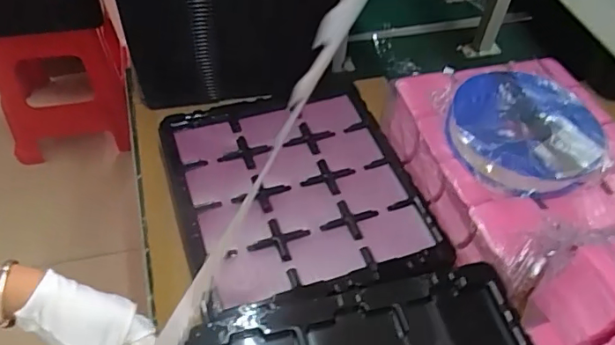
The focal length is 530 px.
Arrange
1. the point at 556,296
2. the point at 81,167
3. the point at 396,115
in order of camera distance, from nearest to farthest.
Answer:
the point at 556,296, the point at 396,115, the point at 81,167

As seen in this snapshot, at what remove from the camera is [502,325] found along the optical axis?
53.2 cm

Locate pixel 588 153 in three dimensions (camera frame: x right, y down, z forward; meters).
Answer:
(0.368, -0.025, 0.696)

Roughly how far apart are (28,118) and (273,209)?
4.067 ft

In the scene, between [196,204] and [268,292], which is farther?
[196,204]

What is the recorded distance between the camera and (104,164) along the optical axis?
1767 millimetres

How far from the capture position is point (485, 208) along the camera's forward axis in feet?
2.190

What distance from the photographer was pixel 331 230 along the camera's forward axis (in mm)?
730

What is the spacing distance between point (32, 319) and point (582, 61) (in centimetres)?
99.8

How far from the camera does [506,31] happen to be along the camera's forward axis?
41.64 inches

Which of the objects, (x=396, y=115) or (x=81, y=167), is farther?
(x=81, y=167)

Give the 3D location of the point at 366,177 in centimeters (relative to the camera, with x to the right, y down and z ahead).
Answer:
(8.8, 0.7, 78.8)

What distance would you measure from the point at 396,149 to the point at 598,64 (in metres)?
0.469

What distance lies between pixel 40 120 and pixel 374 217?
131.3 cm

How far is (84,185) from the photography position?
6.045ft

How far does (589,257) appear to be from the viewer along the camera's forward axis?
0.532m

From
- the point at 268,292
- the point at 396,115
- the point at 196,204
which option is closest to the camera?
the point at 268,292

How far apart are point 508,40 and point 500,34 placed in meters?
0.020

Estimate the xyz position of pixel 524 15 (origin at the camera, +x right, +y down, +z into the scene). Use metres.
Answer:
(0.441, -0.319, 1.078)

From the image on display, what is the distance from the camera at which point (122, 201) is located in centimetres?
185.2

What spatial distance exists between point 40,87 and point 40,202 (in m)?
0.417

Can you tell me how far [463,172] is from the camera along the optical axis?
703 millimetres

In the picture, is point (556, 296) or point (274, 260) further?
point (274, 260)
